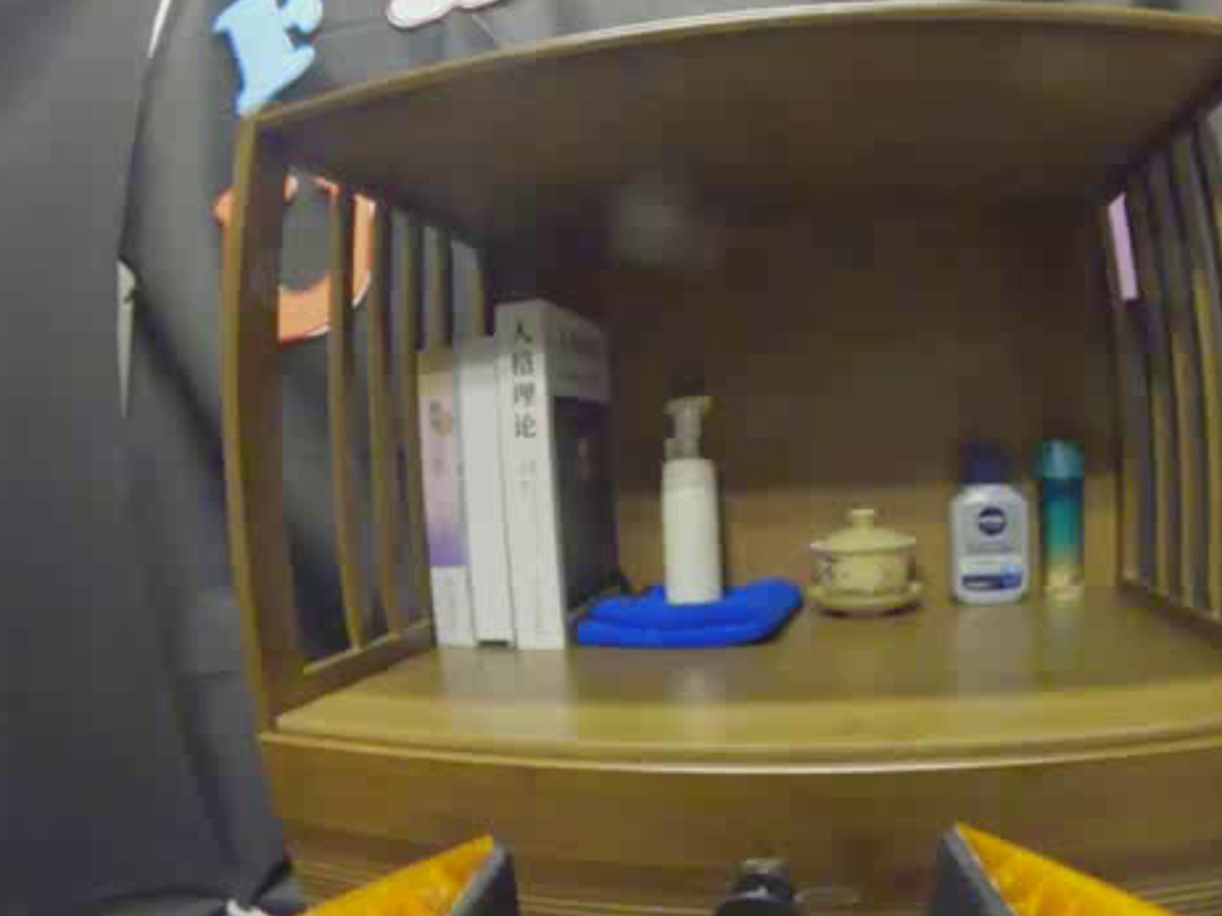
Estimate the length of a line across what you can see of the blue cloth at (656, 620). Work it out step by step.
Actual size ≈ 15.8 cm
Endpoints: (573, 628), (796, 608)
Apparent size = √((796 − 573)² + (628 − 608)²) = 224 px
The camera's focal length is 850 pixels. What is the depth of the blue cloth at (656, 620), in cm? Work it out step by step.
Distance from the camera = focal length × actual size / apparent size = 850 × 15.8 / 224 = 60.0 cm
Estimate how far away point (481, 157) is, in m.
0.495
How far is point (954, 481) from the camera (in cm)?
68.2
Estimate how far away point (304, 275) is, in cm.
100.6
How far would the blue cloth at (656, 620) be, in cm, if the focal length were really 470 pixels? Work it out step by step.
Distance from the camera = focal length × actual size / apparent size = 470 × 15.8 / 224 = 33.2 cm
